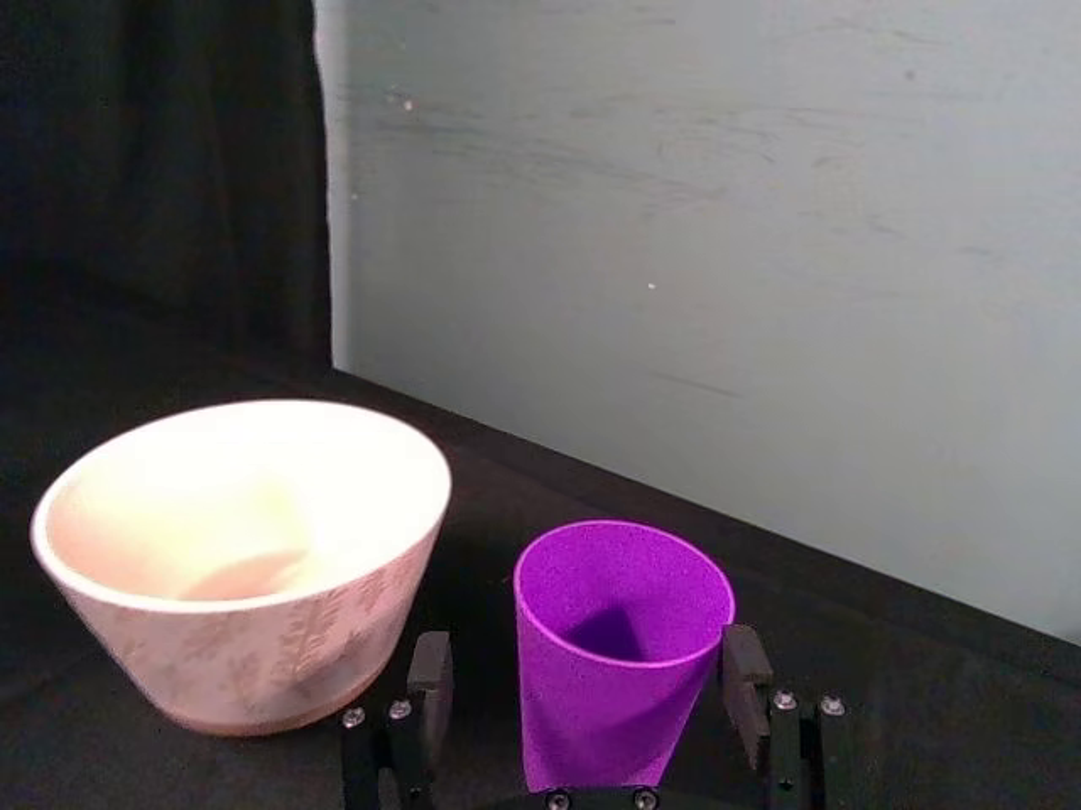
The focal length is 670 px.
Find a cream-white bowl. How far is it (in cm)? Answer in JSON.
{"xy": [239, 547], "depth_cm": 28.9}
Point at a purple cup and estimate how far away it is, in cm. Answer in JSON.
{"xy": [598, 707], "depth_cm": 16.2}
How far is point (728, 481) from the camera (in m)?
0.712
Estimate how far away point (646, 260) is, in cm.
67.5
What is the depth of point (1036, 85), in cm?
48.2
